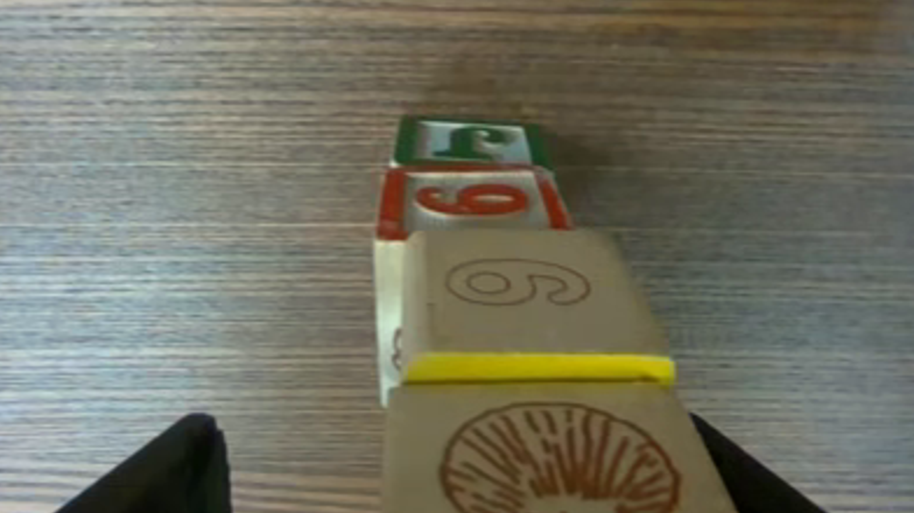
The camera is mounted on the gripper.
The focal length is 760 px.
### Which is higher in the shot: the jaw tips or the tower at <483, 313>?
The tower at <483, 313> is higher in the shot.

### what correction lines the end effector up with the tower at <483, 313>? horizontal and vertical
Translate 0.5 centimeters to the right and 2.0 centimeters up.

